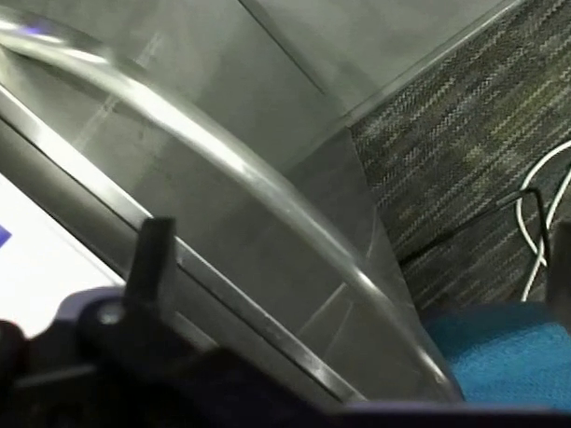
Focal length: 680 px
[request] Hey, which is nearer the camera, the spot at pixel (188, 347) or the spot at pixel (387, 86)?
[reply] The spot at pixel (188, 347)
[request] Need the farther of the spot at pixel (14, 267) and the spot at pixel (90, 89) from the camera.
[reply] The spot at pixel (90, 89)
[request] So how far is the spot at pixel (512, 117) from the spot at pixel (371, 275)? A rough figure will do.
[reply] 99 cm
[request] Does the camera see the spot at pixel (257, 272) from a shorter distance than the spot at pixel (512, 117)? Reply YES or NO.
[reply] YES
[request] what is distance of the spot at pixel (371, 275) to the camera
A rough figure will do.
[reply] 51 cm
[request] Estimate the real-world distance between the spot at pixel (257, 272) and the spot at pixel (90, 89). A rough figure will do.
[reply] 17 cm
